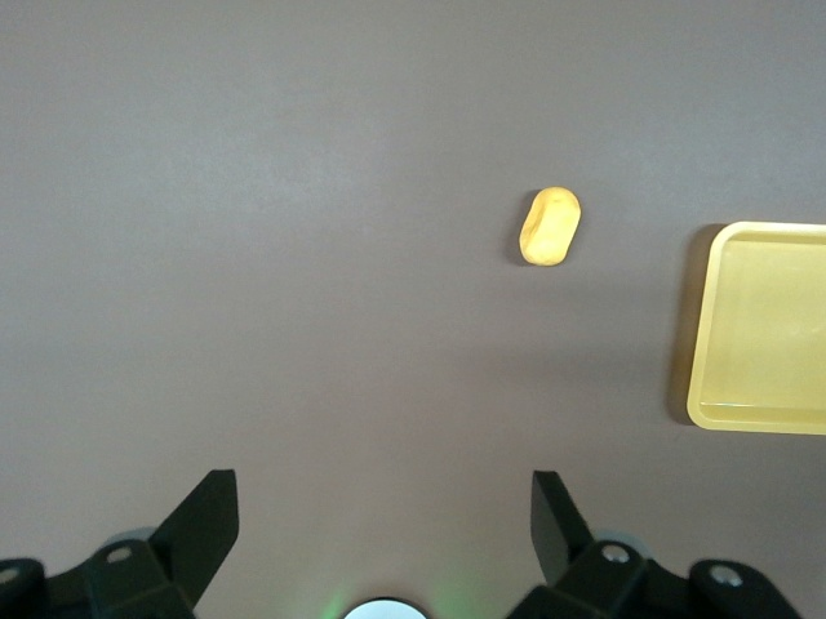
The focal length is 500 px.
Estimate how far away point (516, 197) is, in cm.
61.4
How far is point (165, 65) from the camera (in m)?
0.603
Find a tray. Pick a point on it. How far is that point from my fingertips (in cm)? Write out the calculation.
Where the fingertips would meet: pixel (385, 503), depth: about 16.4 cm
Tray: pixel (758, 370), depth: about 63.4 cm
Ahead = object depth - fingertip depth = 63.4 - 16.4 = 47.0 cm
Right of the fingertips: about 44.7 cm
Down from the fingertips: about 0.9 cm
Total distance = sqrt(ahead^2 + right^2 + down^2) = sqrt(47.0^2 + 44.7^2 + 0.9^2) = 64.9 cm
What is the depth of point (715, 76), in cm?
57.8
